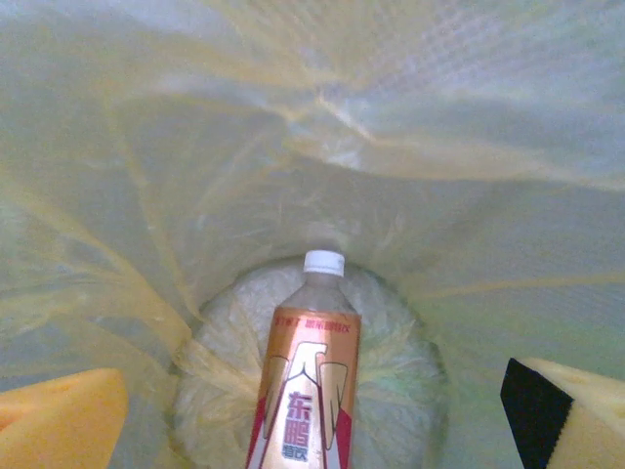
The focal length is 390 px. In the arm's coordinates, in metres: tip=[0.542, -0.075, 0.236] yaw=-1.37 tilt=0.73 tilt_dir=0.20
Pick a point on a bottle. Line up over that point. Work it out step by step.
Bottle: pixel (305, 407)
Where the gripper would land: (314, 359)
Gap right in the picture: about -0.005 m
Gap up in the picture: about -0.024 m
Picture right, in the arm's axes = (cos(yaw), sin(yaw)) = (cos(-1.37), sin(-1.37)) = (0.199, -0.980)
Picture up, in the arm's axes = (-sin(yaw), cos(yaw)) = (0.980, 0.199)
Move = gap right * picture right + gap up * picture up = -0.005 * (0.199, -0.980) + (-0.024) * (0.980, 0.199) = (-0.025, 0.000) m
Goal = tip + move = (0.542, -0.075) + (-0.025, 0.000) = (0.517, -0.075) m
Length of the move = sqrt((-0.025)^2 + 0.000^2) = 0.025 m
Already lined up (within 0.02 m)? 0.025 >= 0.02, so no
